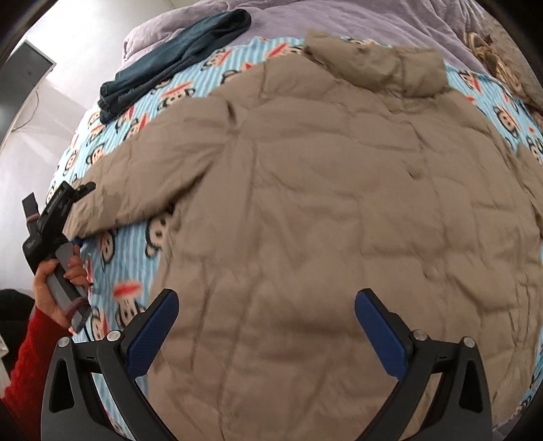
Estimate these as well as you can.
Input: Camera distance of the monkey-print blanket at (112, 244) (millimeters)?
Output: Its depth is about 260 millimeters.
Input: I'd like the distance from the camera to the tan puffer jacket at (339, 221). (in millimeters)
Output: Close to 171 millimeters.
Input: Which of the jacket sleeve at (135, 184) and the point at (105, 122) is at the front, depth-wise?
Output: The jacket sleeve at (135, 184), by the look of it.
Input: What's the distance from my viewpoint to the point at (227, 345) (millimeters)?
Output: 165 millimeters from the camera.
Input: How much further from the lens than the point at (219, 296) is the point at (320, 72) (millimeters)?
Output: The point at (320, 72) is farther by 30 millimeters.
Input: What's the straight distance from the monkey-print blanket at (112, 244) over to the jacket sleeve at (135, 184) (millimeters)?
Output: Straight line: 107 millimeters.
Input: How far off is the point at (228, 232) from whoever took this picture (millimeters)?
Output: 191 millimeters.
